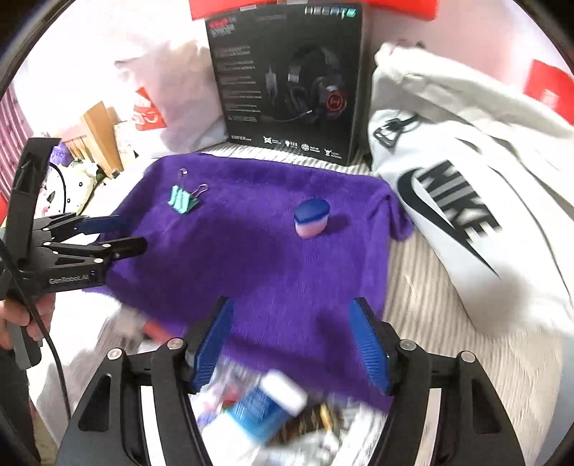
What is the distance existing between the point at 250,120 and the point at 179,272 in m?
0.240

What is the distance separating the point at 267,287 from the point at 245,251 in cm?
4.6

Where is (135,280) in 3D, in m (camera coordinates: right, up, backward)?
(-0.178, -0.042, -0.203)

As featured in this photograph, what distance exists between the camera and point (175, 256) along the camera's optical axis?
0.719 ft

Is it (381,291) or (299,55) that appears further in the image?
(299,55)

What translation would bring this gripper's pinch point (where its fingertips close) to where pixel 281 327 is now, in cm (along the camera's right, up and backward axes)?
(-1.0, -3.3, -4.7)

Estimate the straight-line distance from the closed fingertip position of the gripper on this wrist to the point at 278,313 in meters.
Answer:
0.060

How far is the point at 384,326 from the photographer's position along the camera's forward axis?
8.6 centimetres

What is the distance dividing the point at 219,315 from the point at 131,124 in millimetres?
405

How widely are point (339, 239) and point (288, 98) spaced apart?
0.194 metres

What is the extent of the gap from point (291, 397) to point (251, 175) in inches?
9.43

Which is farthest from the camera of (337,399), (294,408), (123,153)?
(123,153)

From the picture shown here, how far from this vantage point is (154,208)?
0.870 ft

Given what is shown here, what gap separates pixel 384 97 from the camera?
19.2 cm

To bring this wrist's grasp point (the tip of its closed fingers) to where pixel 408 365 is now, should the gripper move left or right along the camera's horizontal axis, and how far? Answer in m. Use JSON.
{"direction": "right", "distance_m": 0.040}

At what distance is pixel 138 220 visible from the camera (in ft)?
0.823

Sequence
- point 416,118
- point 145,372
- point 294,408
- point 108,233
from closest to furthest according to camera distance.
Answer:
point 145,372 → point 294,408 → point 416,118 → point 108,233

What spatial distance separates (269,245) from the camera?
223 mm

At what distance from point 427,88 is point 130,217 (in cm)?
37.5

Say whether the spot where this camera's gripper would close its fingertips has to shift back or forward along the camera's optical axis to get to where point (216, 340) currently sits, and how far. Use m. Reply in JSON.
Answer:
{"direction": "back", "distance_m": 0.045}

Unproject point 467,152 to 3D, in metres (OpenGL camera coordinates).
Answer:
(0.157, 0.082, -0.139)

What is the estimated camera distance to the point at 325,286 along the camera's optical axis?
194 mm

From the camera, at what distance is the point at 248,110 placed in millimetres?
279

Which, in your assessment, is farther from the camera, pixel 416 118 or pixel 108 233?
pixel 108 233

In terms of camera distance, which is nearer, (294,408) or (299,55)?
(294,408)

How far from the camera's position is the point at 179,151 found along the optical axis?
0.326 metres

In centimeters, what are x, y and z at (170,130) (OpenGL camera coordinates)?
(-19.1, 18.0, -27.7)
